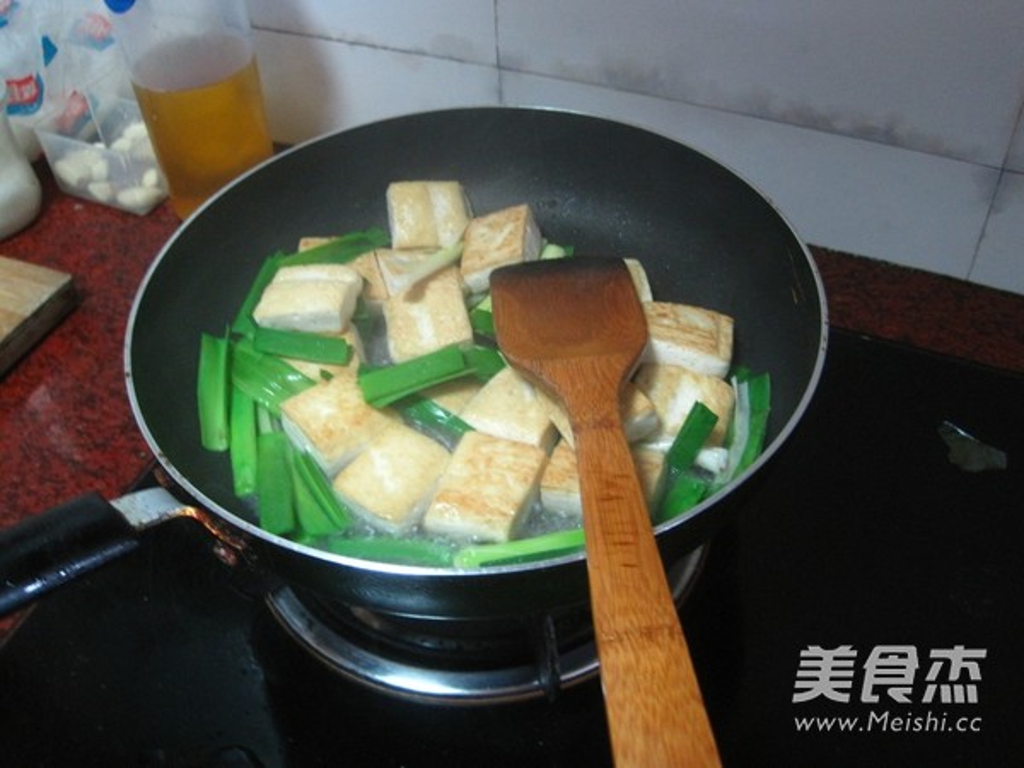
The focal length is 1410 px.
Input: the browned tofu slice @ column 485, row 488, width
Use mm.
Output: 44 mm
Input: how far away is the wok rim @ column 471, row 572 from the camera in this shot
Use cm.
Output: 53.8 cm
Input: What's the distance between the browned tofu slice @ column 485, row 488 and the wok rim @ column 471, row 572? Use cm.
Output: 9.1 cm
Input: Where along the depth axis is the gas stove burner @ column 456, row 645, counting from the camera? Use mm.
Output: 637 mm
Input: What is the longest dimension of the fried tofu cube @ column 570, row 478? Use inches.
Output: 2.2 in
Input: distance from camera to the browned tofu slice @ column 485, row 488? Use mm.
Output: 626 mm
